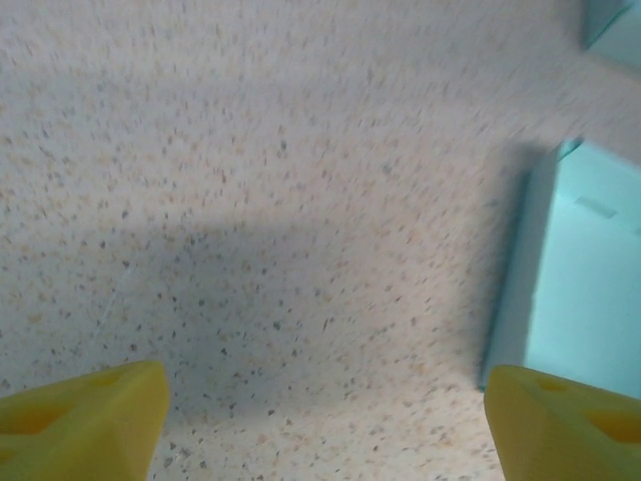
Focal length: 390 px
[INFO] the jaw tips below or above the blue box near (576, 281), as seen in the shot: below
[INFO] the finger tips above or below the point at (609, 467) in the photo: above
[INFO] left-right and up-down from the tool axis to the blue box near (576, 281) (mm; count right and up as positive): (153, -57)
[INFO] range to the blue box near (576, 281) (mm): 237
